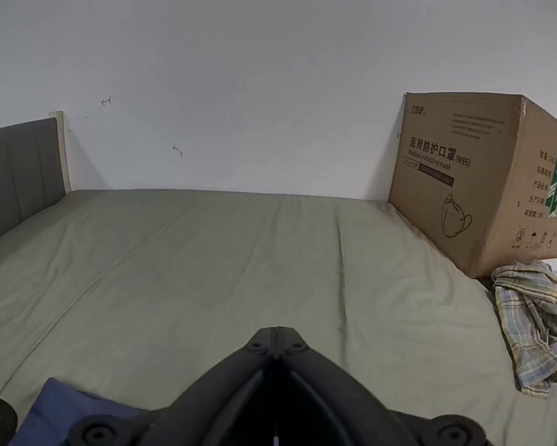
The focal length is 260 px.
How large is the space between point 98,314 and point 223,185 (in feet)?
2.48

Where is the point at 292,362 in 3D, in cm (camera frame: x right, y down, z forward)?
(0.5, 4.8, 8.1)

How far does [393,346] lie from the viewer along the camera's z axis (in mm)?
368

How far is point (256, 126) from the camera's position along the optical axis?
3.142 ft

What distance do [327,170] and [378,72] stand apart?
472mm

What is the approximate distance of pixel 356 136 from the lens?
1.00 meters

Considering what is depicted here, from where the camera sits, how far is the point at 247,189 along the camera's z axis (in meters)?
1.06

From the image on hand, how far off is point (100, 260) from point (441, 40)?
148.3cm

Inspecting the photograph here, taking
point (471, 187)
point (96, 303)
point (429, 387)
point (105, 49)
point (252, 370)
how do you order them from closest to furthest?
point (252, 370) → point (429, 387) → point (96, 303) → point (471, 187) → point (105, 49)

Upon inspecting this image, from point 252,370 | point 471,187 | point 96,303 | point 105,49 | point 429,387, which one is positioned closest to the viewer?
point 252,370

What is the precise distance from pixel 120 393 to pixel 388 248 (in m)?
0.70

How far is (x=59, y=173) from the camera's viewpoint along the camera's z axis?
2.858 ft

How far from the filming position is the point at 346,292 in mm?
496

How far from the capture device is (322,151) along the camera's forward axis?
3.337ft

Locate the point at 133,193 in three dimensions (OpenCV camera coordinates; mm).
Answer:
(-602, -124, 957)

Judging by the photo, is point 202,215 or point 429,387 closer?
point 429,387

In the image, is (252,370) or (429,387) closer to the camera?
(252,370)

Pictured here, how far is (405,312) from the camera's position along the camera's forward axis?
0.45 meters

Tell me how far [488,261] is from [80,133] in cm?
157.3

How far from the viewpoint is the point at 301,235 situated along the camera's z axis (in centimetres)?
71.2

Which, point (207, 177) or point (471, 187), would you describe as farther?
point (207, 177)

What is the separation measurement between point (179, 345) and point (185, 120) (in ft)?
2.80

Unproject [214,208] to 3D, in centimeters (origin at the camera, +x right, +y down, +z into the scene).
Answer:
(-21.6, -5.0, 85.6)
